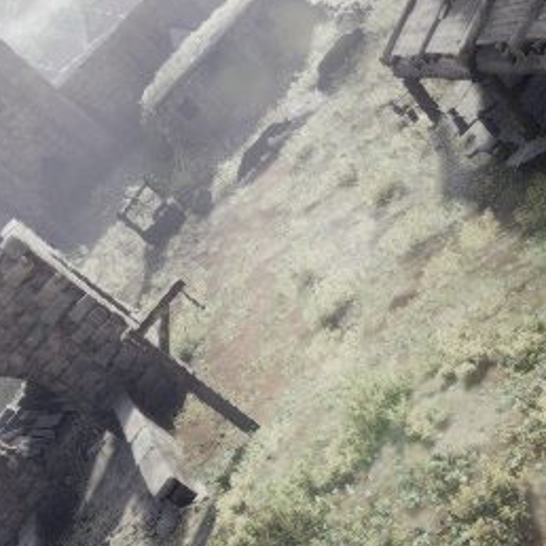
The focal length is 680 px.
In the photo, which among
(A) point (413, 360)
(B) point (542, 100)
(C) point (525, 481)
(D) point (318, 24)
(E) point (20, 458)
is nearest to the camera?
(C) point (525, 481)

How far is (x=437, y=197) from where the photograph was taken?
16.1 metres

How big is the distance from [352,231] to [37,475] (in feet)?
31.3

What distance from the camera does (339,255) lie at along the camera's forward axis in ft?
58.6

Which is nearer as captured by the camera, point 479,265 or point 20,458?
point 479,265

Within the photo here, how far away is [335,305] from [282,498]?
18.0 ft

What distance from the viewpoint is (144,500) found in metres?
15.6

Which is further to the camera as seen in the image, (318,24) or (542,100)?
(318,24)

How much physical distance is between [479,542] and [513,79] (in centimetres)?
1140

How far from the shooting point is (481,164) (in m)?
16.0

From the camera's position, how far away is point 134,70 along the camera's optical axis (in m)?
36.8

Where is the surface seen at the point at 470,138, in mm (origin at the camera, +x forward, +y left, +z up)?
(16885, -5142, 3522)

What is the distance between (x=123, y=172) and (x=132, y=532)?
2262cm

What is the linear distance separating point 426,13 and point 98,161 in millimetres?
24733

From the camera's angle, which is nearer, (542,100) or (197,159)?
(542,100)

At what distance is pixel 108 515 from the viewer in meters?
16.4

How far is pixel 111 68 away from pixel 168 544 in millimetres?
28548

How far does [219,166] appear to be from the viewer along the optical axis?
2670 cm

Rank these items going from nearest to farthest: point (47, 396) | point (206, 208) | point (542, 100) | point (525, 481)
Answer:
point (525, 481) → point (542, 100) → point (47, 396) → point (206, 208)

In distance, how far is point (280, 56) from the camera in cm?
3016

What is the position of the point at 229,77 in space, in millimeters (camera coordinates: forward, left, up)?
(32970, 2172, 9944)

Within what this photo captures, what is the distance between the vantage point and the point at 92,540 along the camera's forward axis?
625 inches

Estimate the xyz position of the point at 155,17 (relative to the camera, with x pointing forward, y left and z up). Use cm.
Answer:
(3656, 664, 1445)
